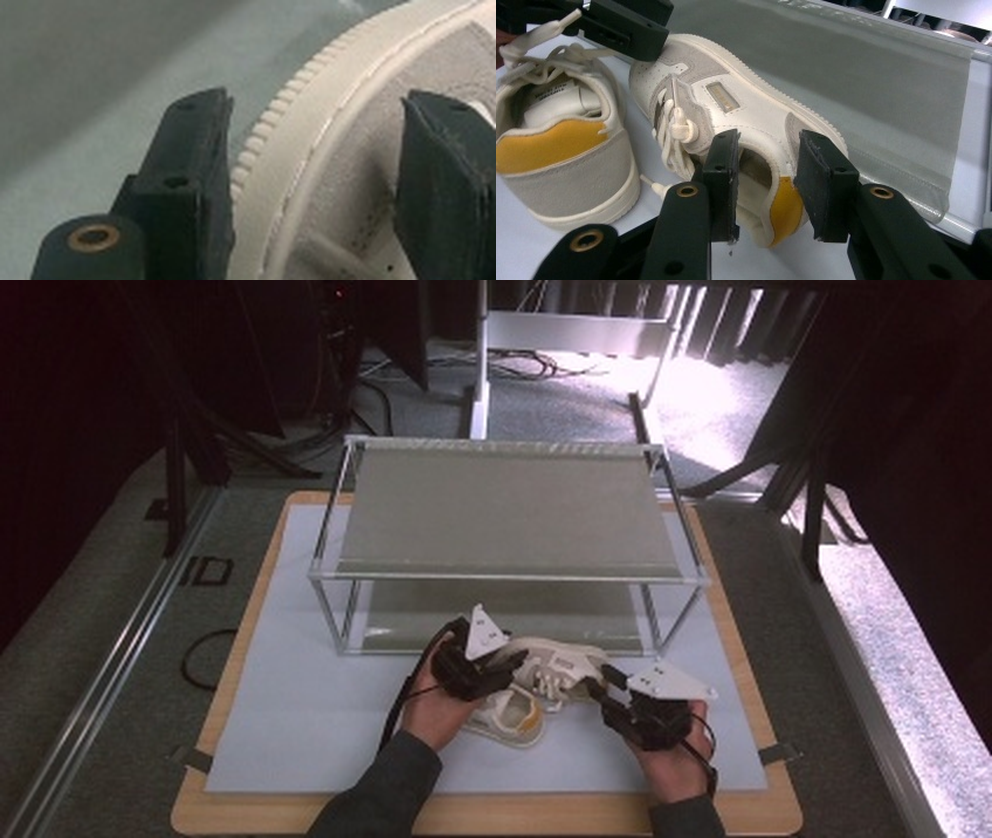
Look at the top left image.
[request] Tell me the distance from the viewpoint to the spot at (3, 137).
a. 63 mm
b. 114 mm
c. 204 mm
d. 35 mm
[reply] c
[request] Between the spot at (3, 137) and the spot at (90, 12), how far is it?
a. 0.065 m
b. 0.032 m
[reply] a
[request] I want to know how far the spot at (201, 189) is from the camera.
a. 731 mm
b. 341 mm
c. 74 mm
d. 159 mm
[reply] c
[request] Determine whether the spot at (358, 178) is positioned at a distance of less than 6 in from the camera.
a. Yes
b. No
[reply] a
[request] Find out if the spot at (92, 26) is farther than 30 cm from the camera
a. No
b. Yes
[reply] a
